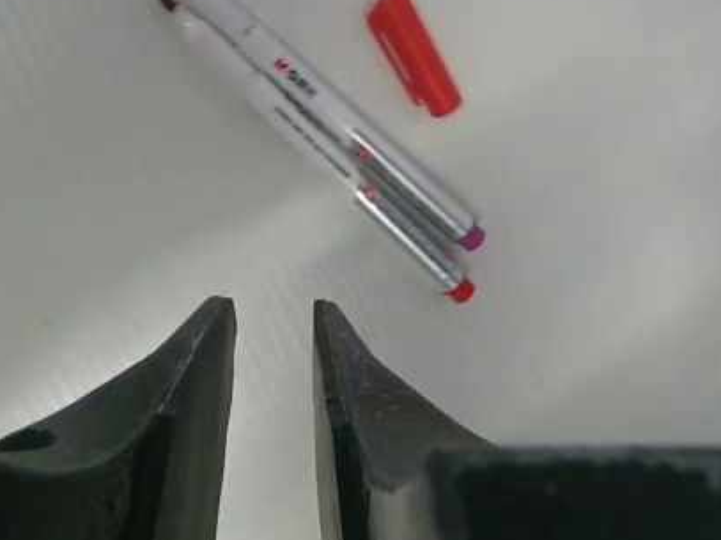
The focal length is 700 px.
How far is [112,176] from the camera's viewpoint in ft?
0.634

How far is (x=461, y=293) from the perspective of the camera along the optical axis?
0.235 meters

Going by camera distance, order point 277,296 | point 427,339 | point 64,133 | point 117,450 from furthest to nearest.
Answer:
1. point 427,339
2. point 277,296
3. point 64,133
4. point 117,450

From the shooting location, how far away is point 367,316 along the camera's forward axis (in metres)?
0.231

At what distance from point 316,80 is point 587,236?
115 mm

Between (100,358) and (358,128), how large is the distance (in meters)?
0.105

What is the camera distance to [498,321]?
0.249m

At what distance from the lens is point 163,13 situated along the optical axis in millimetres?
188

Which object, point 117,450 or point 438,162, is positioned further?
point 438,162

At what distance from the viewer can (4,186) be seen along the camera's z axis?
18.4 centimetres

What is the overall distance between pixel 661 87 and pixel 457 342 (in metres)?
0.115

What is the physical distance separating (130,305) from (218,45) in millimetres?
81

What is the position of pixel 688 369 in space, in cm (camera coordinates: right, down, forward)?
(12.8, 3.8, 28.5)

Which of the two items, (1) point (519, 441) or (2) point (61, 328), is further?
(1) point (519, 441)

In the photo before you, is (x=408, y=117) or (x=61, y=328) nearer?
(x=61, y=328)

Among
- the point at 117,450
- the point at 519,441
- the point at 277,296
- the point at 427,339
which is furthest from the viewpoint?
the point at 519,441

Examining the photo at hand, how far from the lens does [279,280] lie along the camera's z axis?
218 mm

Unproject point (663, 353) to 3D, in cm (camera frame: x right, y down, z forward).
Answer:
(11.6, 3.2, 27.8)

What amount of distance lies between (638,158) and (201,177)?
0.155 meters

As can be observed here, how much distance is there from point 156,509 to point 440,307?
6.57 inches

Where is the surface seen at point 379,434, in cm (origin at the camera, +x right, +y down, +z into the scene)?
(0.2, 1.8, 7.9)

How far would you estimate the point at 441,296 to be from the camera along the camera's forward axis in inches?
9.41

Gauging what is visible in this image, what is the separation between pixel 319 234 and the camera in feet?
0.718
